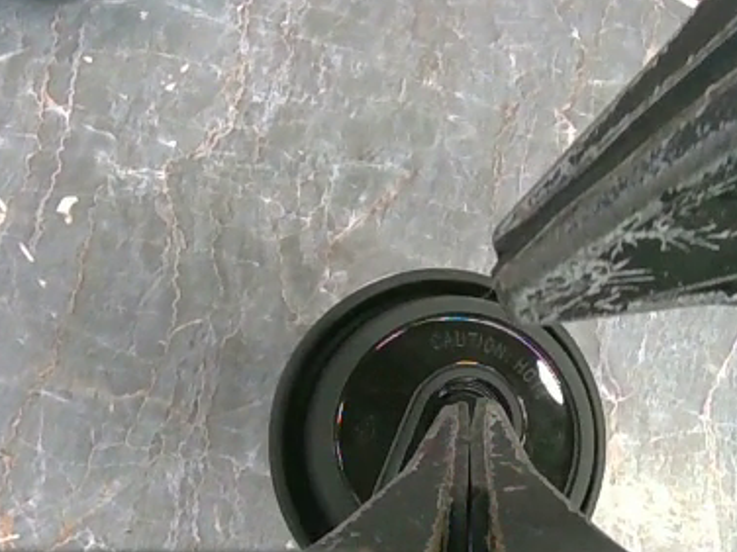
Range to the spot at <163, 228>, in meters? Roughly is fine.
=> about 0.32 m
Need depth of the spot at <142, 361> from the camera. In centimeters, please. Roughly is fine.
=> about 30 cm
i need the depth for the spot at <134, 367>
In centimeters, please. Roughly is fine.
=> about 30 cm
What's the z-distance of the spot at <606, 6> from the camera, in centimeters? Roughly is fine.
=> about 38 cm
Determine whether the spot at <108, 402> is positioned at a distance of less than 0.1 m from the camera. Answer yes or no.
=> no
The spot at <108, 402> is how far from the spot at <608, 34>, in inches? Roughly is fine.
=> about 11 in
